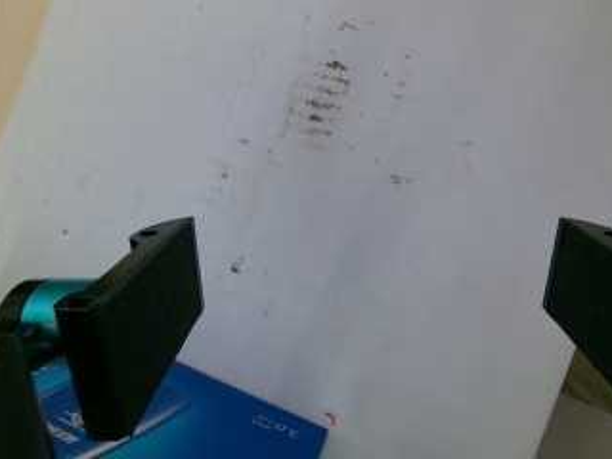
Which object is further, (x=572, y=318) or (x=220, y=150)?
(x=220, y=150)

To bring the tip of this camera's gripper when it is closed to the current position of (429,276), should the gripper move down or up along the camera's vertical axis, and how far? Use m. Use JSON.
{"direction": "down", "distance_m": 0.028}

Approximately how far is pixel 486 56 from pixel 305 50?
0.14 metres

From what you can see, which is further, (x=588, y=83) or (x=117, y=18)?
(x=117, y=18)

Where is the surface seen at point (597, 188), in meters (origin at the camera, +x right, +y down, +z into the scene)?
(0.211, -0.030, 0.284)

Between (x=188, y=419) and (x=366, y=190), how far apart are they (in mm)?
200

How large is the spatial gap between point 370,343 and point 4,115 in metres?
0.38

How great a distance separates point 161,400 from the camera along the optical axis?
0.28 meters

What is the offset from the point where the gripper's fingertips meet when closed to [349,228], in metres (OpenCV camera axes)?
(0.015, -0.008, 0.207)

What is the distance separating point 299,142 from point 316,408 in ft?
0.68

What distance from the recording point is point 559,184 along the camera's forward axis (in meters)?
0.29

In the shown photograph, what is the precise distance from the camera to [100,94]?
1.213ft

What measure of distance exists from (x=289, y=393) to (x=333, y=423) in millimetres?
40

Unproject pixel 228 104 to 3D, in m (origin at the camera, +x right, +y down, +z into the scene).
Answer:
(-0.063, -0.103, 0.345)

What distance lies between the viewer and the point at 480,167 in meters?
0.30

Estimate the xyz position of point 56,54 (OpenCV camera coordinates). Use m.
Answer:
(-0.219, -0.154, 0.381)

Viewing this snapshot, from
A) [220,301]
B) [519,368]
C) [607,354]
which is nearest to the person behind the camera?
[607,354]

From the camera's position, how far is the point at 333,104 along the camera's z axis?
32.7cm

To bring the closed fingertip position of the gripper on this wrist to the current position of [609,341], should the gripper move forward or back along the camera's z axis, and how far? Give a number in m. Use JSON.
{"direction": "back", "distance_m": 0.031}

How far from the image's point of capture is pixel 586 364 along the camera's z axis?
0.39 meters

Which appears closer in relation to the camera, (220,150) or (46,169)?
(220,150)

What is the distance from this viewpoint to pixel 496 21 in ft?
1.00

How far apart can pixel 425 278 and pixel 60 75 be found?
35.7 cm

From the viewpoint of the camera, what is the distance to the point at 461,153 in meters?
0.30

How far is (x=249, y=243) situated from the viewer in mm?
334

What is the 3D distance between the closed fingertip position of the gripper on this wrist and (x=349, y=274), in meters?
0.21

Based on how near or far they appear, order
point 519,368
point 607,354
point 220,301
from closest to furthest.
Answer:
1. point 607,354
2. point 519,368
3. point 220,301
